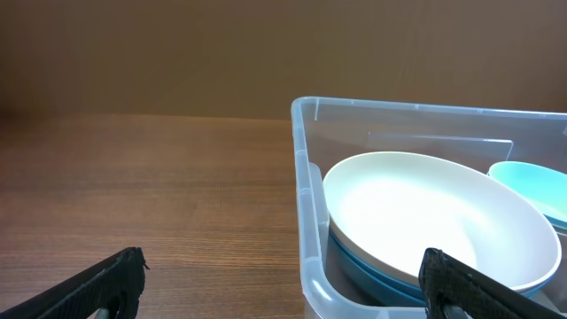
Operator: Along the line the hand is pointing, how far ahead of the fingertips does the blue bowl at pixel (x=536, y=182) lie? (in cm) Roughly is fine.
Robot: 25 cm
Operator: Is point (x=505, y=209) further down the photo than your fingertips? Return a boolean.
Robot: false
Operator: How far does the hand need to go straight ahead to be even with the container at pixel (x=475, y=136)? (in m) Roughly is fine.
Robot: 0.27 m
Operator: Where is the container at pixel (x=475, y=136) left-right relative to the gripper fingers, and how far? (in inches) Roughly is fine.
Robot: right: 10 in
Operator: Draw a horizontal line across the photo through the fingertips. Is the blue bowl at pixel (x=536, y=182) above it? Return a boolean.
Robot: true
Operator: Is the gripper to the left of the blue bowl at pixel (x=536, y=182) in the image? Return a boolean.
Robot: true
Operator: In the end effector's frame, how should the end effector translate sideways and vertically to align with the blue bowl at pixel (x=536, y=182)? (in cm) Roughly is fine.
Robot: right: 32 cm and down: 11 cm
